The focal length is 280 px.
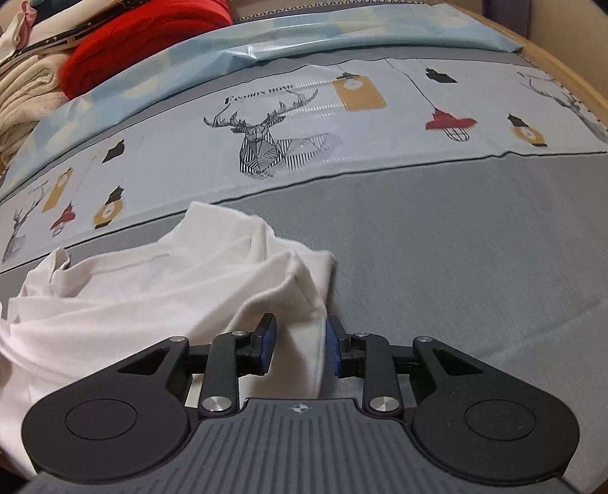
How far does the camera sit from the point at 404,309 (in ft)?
0.65

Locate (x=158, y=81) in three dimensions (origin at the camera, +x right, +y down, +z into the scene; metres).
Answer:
(-0.353, -0.427, 0.542)

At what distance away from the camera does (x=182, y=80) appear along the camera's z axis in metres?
0.52

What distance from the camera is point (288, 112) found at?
372 millimetres

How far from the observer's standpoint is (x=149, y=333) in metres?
0.17

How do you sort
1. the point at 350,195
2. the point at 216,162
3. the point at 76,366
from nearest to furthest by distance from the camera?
the point at 76,366 < the point at 350,195 < the point at 216,162

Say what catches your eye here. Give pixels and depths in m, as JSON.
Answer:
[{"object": "pale blue sheet", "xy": [304, 34], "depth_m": 0.559}]

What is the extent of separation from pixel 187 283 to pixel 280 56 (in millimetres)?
543

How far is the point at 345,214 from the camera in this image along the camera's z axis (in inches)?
10.02

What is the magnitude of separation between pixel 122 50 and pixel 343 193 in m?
0.80

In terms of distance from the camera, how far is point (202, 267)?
0.672 ft

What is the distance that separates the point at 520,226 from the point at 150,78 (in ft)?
2.72

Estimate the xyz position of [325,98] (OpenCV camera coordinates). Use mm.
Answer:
(36, -230, 377)

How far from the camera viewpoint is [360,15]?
57.8 cm

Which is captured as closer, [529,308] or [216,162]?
[529,308]

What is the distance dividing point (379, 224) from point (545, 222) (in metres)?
0.18

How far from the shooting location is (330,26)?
56.3 cm

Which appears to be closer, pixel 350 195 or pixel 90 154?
pixel 350 195
